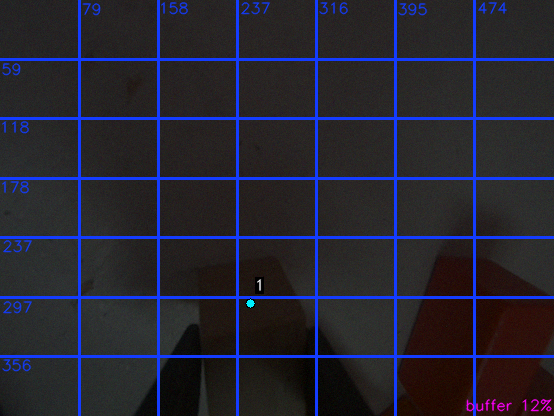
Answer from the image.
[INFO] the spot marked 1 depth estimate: 9cm
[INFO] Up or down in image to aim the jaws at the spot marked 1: Up
